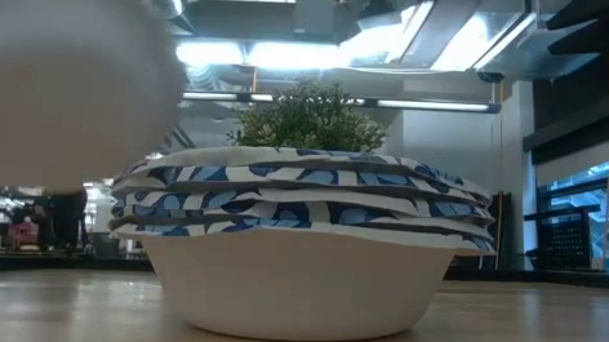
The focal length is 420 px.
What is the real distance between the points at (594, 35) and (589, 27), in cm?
1.3
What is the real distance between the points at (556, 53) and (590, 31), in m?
0.039
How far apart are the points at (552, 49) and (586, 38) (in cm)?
3.3
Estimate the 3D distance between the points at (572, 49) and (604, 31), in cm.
3.6
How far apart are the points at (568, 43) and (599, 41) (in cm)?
2.8
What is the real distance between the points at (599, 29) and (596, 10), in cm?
5.8
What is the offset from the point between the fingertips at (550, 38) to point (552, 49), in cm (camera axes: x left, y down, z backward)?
-1.0, 0.8, -1.2
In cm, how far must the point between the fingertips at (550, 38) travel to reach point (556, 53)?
2.1
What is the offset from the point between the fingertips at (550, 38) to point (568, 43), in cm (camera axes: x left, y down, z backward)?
-2.4, 0.3, -0.6
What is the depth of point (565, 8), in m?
0.437
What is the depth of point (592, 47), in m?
0.453
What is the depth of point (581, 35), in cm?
46.5
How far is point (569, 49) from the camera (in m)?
0.462
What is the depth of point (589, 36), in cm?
46.0
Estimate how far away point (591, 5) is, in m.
0.417
